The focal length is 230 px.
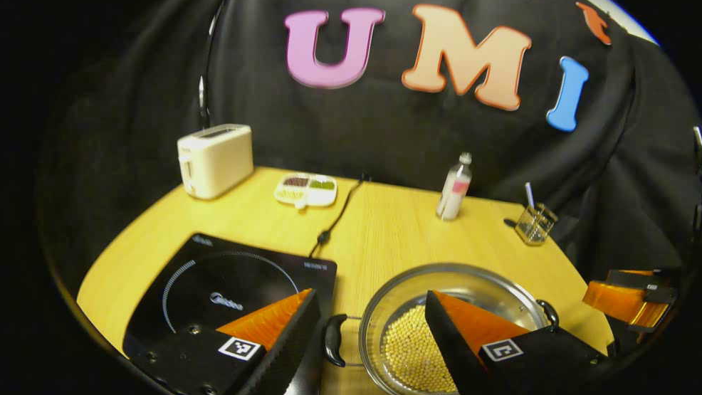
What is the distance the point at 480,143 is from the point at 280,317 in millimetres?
659

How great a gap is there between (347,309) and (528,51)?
2.651 ft

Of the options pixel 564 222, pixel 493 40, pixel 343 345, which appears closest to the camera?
pixel 343 345

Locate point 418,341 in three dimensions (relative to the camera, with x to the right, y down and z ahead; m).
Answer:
(0.081, 0.213, 0.231)

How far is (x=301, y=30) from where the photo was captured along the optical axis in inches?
18.68

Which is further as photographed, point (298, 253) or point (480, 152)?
point (480, 152)

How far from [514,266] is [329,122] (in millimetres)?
642

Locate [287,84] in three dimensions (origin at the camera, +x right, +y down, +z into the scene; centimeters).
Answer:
(-19.5, -37.6, 58.2)

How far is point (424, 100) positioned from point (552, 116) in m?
0.409

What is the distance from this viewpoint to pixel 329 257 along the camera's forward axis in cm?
40.2

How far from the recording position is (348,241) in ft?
1.469

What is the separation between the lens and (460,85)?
1.563 ft

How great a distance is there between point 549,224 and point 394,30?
0.701m

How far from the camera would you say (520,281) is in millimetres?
346

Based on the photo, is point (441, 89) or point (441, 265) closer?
point (441, 265)

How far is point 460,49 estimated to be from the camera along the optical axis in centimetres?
41.6

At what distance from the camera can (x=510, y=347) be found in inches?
2.15

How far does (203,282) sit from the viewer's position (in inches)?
9.57

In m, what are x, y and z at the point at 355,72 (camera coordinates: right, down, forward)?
(0.004, -0.377, 0.527)

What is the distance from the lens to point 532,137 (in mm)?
498

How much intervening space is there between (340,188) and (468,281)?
1.457 feet

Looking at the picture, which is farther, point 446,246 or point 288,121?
point 288,121

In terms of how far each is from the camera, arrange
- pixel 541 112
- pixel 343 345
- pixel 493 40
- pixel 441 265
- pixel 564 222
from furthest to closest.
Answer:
1. pixel 564 222
2. pixel 541 112
3. pixel 493 40
4. pixel 441 265
5. pixel 343 345
